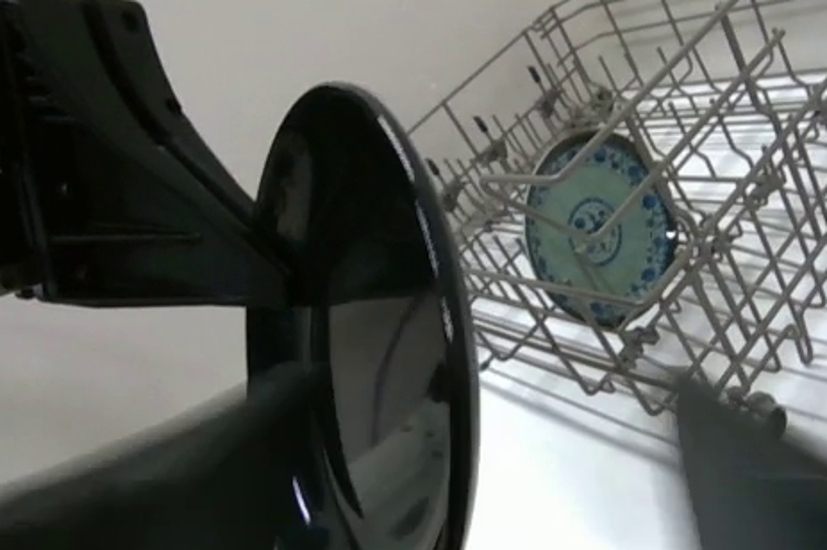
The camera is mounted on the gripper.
distance, fingertips to the black plate at (370, 545)	6.3 centimeters.
